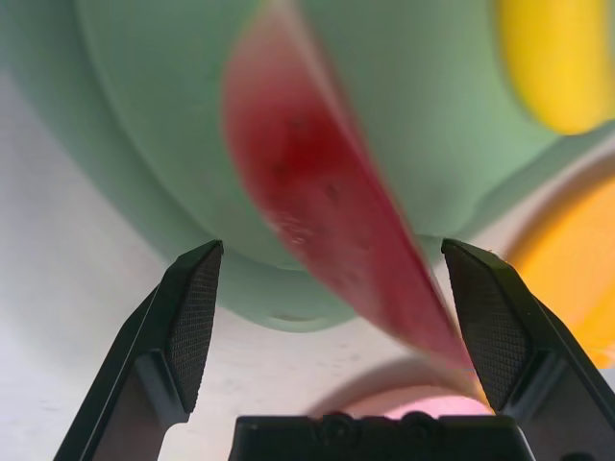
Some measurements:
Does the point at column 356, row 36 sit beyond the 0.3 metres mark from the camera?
Nope.

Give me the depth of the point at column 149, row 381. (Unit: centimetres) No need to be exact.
Estimated at 8 centimetres.

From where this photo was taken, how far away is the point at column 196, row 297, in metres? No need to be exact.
0.10 metres.

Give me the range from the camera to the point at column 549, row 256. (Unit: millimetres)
Looks like 217 millimetres.

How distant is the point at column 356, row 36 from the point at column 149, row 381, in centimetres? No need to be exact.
Approximately 13 centimetres.

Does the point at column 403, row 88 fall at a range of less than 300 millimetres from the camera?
Yep.

